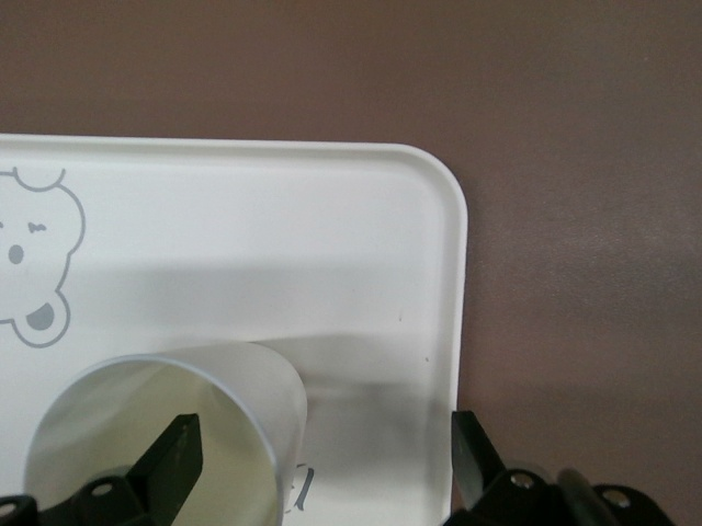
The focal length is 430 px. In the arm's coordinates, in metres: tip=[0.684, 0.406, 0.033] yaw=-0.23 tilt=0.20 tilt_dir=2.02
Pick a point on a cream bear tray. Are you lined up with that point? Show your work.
Cream bear tray: at (320, 252)
Spot straight below the gripper: (338, 396)
Gap right in the image ≈ -0.007 m
Gap up in the image ≈ 0.067 m
Image right, in the arm's axes = (cos(yaw), sin(yaw)) = (cos(-0.23), sin(-0.23)) = (0.974, -0.228)
Image up, in the arm's axes = (-sin(yaw), cos(yaw)) = (0.228, 0.974)
Move = gap right × image right + gap up × image up = -0.007 × (0.974, -0.228) + 0.067 × (0.228, 0.974) = (0.008, 0.067) m
New position = tip + move = (0.684, 0.406) + (0.008, 0.067) = (0.692, 0.473) m
Length of the move = √(0.008² + 0.067²) = 0.067 m
Lined up (within 0.02 m)? 0.067 ≥ 0.02, so no
